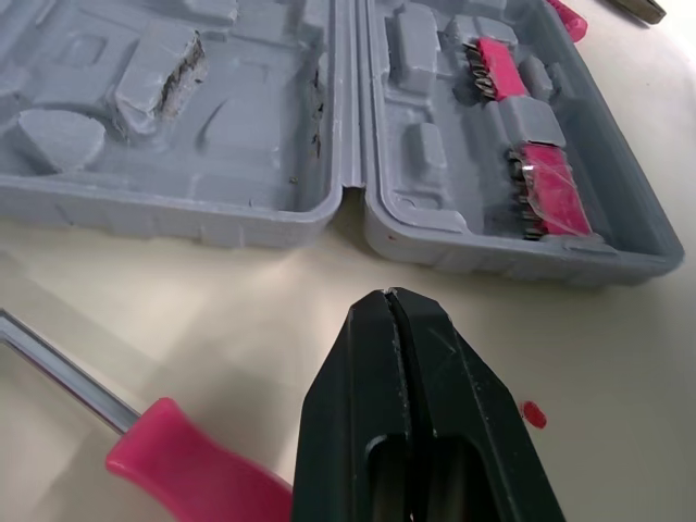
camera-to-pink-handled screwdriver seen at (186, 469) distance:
92 mm
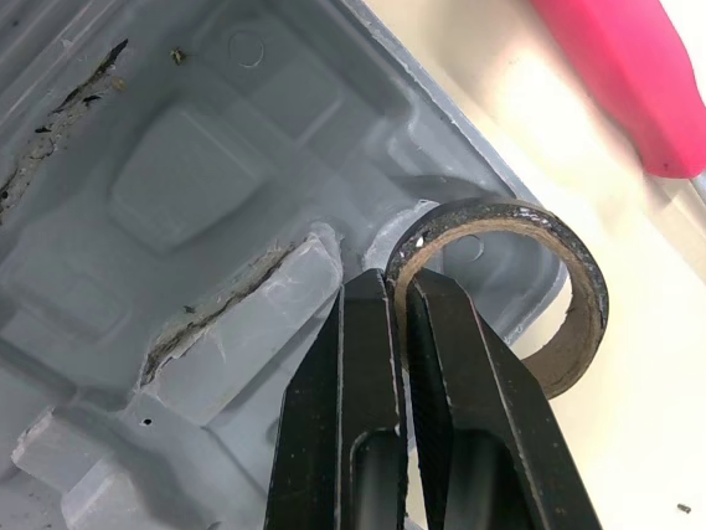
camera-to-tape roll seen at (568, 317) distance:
100 mm
